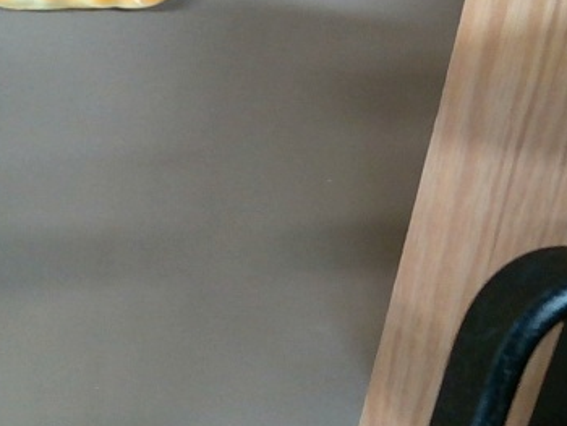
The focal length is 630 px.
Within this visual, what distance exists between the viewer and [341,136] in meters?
0.367

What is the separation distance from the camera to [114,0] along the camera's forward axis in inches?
11.58

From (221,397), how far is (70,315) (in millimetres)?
112

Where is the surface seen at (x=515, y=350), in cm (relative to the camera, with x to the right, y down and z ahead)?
(4.2, 2.5, 11.2)

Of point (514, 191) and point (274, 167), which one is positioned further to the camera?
point (274, 167)

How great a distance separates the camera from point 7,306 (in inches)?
14.02

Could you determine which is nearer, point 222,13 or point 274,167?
point 222,13

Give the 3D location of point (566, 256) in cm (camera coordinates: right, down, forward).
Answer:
(5.5, 0.8, 12.0)

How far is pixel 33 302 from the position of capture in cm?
35.9

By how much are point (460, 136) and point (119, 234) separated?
0.727 feet

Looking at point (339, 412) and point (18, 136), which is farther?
point (339, 412)

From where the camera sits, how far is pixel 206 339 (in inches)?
15.50

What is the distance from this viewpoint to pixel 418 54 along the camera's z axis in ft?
1.183

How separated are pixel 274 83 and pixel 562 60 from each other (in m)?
0.207

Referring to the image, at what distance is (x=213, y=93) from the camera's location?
341 millimetres

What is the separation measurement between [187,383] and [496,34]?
0.298 meters

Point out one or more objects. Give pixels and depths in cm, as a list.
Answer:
- handle (504, 378): 11.3 cm

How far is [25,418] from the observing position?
1.259 feet
